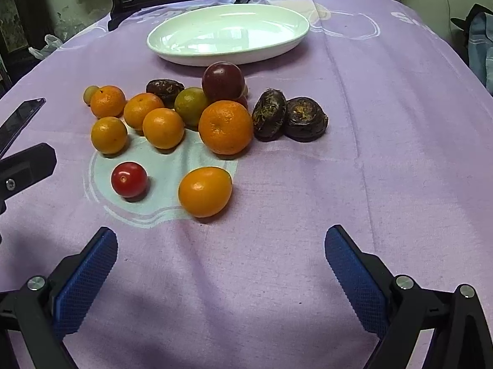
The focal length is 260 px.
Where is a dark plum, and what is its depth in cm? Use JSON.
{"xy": [223, 81], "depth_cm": 21.7}
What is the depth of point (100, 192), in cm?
21.3
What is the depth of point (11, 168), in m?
0.091
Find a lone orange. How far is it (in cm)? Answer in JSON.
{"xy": [205, 191], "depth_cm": 16.9}
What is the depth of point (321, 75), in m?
0.295
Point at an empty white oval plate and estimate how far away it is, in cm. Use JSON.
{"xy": [279, 48], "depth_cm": 29.8}
